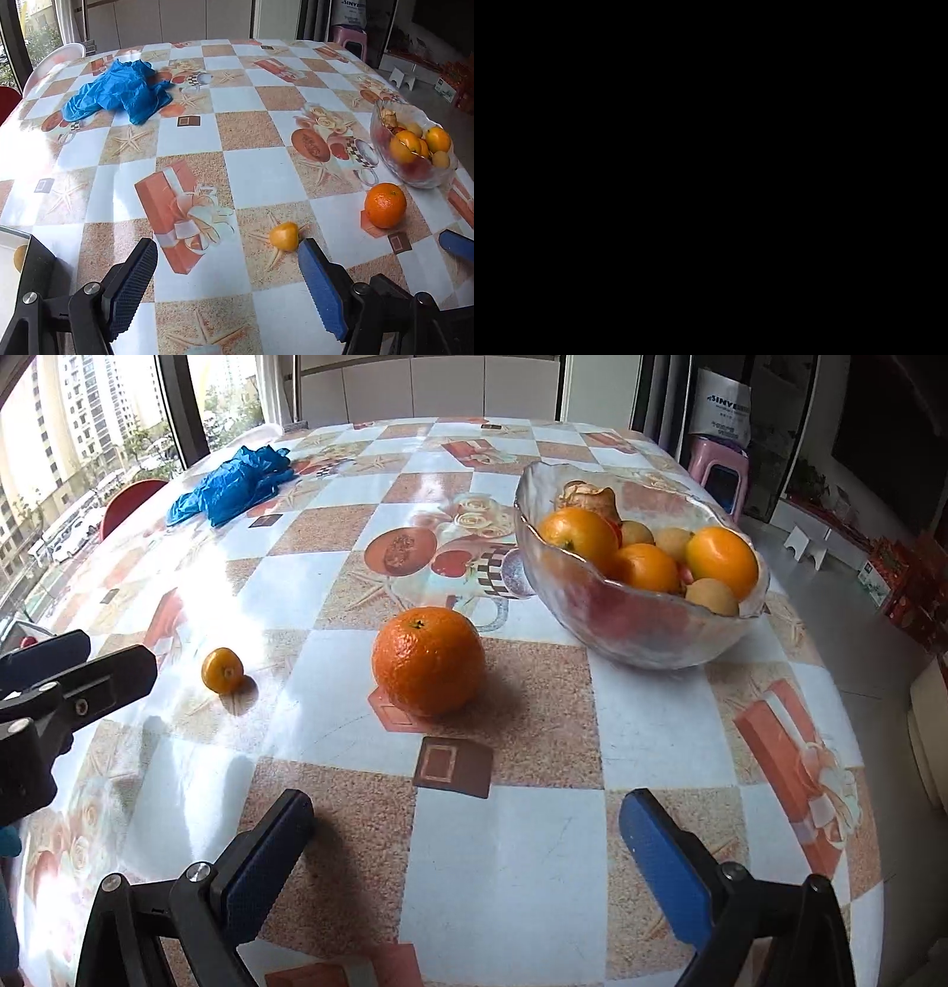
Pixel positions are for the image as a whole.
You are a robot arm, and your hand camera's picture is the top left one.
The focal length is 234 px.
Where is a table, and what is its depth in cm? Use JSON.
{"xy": [256, 164], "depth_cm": 21.4}
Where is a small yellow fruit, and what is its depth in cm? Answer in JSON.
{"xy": [285, 235], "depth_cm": 15.1}
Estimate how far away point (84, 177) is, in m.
0.20
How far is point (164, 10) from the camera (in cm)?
111.5
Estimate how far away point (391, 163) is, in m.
0.20
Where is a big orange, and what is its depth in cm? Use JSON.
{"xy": [385, 205], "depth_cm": 15.6}
